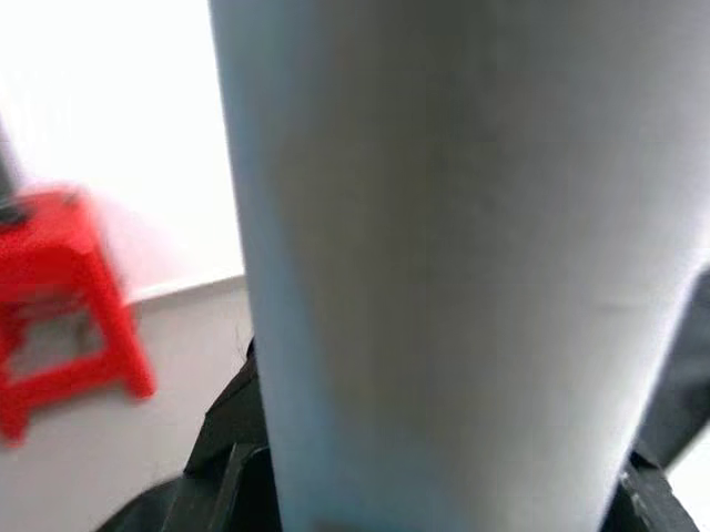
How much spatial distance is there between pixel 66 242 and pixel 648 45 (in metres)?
0.983

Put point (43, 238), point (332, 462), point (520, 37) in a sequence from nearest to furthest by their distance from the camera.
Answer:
point (520, 37), point (332, 462), point (43, 238)

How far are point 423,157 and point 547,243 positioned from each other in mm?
14

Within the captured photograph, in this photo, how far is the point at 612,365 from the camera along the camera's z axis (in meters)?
0.050

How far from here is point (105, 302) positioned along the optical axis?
3.090 feet

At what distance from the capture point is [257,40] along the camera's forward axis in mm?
42

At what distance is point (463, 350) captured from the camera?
47 mm

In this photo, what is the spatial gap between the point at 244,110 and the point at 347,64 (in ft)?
0.043

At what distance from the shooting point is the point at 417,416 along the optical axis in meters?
0.051

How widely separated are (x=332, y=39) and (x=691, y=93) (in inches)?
1.26

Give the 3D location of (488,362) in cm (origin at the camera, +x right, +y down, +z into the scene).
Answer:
(1.4, 1.1, 4.8)

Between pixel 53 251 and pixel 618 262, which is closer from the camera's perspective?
pixel 618 262

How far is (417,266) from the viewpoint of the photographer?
0.045 m

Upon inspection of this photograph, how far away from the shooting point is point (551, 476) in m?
0.056

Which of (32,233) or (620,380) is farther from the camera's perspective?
(32,233)

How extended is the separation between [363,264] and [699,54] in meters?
0.035

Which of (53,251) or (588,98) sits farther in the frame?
(53,251)

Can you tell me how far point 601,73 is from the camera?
3.8 cm

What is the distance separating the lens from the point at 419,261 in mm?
45

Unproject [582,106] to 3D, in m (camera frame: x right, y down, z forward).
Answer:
(0.020, -0.014, 0.039)

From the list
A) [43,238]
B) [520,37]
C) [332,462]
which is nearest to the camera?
[520,37]

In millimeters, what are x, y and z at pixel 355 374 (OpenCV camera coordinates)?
(0, 13, 51)
